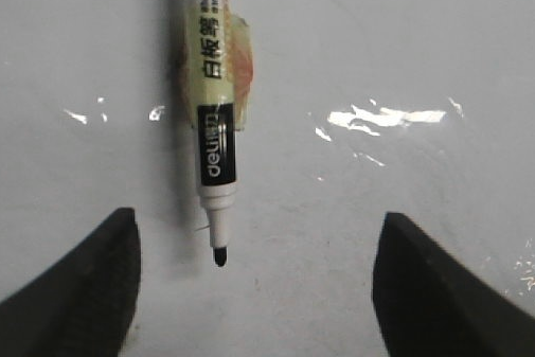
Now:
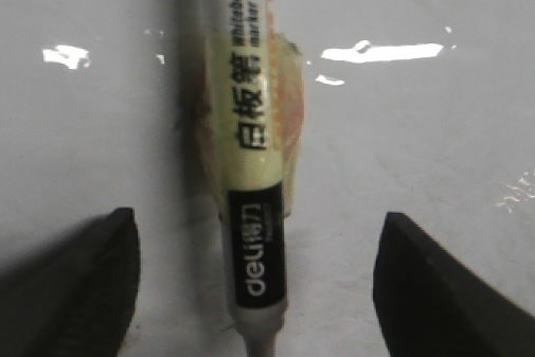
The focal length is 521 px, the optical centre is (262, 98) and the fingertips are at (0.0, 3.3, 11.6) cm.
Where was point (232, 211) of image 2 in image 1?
[199, 118]
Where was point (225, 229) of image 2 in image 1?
[194, 133]
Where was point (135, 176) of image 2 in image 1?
[137, 108]
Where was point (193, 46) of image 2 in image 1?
[179, 23]
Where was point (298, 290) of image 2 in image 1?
[252, 207]
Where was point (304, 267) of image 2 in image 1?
[257, 190]
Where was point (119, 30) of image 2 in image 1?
[132, 10]
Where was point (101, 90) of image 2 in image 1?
[118, 49]
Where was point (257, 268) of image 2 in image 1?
[215, 157]
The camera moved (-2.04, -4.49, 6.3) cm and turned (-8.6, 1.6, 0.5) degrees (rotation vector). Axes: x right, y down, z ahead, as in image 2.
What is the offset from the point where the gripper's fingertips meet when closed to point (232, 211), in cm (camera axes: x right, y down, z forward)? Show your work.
Same point in image 1: (199, 118)
Lens distortion: small
Corrected for the turn = (199, 118) rotated by (8.6, -1.6, -0.5) degrees = (184, 40)
Disparity in y = 40 - 211 = -171 px
Pixels from centre = 40 - 98 = -58 px
Depth = (focal length * move down - pixels from centre * move ahead) / disparity = (521 * (-4.49) - (-58) * 6.3) / (-171) = (-2339.29 - (-365.4)) / (-171) = -1973.89 / (-171) = 11.5 cm
Right of the camera = (x - centre x) * depth / focal length = (232 - 262) * 11.5 / 521 = -0.7 cm
Down from the camera = (y - centre y) * depth / focal length = (211 - 98) * 11.5 / 521 = 2.5 cm
From the fingertips = (right, down, depth) - fingertips = (-0.7, 2.5, 11.5) - (0.0, 3.3, 11.6) = (-0.7, -0.8, -0.1) cm
Between the fingers? yes
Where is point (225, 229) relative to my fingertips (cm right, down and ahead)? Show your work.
Same point in image 1: (194, 133)
Lens distortion: small
Corrected for the turn = (194, 133) rotated by (8.6, -1.6, -0.5) degrees = (179, 55)
Disparity in y = 55 - 229 = -174 px
Pixels from centre = 55 - 98 = -43 px
Depth = (focal length * move down - pixels from centre * move ahead) / disparity = (521 * (-4.49) - (-43) * 6.3) / (-174) = (-2339.29 - (-270.9)) / (-174) = -2068.39 / (-174) = 11.9 cm
Right of the camera = (x - centre x) * depth / focal length = (225 - 262) * 11.9 / 521 = -0.8 cm
Down from the camera = (y - centre y) * depth / focal length = (229 - 98) * 11.9 / 521 = 3.0 cm
From the fingertips = (right, down, depth) - fingertips = (-0.8, 3.0, 11.9) - (0.0, 3.3, 11.6) = (-0.8, -0.3, 0.3) cm
Between the fingers? yes
